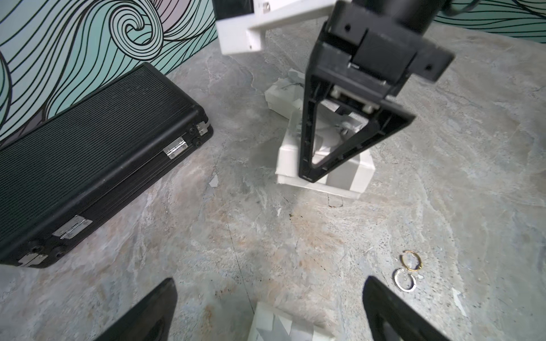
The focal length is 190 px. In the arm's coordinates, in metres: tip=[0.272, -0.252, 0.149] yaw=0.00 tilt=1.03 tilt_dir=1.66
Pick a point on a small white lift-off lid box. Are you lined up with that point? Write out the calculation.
Small white lift-off lid box: at (351, 174)
Going straight down, the gripper lands at: (288, 292)
Offset right in the picture ≈ 0.059 m
Offset up in the picture ≈ 0.070 m
Picture right, in the arm's axes = (cos(yaw), sin(yaw)) = (cos(0.00), sin(0.00)) = (1.000, 0.000)
Picture up, in the arm's axes = (-sin(yaw), cos(yaw)) = (0.000, 1.000)
Move = offset right × picture right + offset up × picture up = 0.059 × (1.000, 0.000) + 0.070 × (0.000, 1.000) = (0.059, 0.070) m
Target = tip + move = (0.272, -0.252) + (0.059, 0.070) = (0.331, -0.182) m
Distance to move = √(0.059² + 0.070²) = 0.092 m
Lined up (within 0.02 m)? 0.092 ≥ 0.02, so no
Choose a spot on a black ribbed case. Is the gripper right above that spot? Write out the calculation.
Black ribbed case: at (88, 164)
Going straight down, the gripper lands at: (288, 292)
Offset right in the picture ≈ -0.267 m
Offset up in the picture ≈ 0.144 m
Picture right, in the arm's axes = (cos(yaw), sin(yaw)) = (cos(0.00), sin(0.00)) = (1.000, 0.000)
Picture up, in the arm's axes = (-sin(yaw), cos(yaw)) = (0.000, 1.000)
Move = offset right × picture right + offset up × picture up = -0.267 × (1.000, 0.000) + 0.144 × (0.000, 1.000) = (-0.267, 0.144) m
Target = tip + move = (0.272, -0.252) + (-0.267, 0.144) = (0.005, -0.108) m
Distance to move = √((-0.267)² + 0.144²) = 0.303 m
Lined up (within 0.02 m)? 0.303 ≥ 0.02, so no
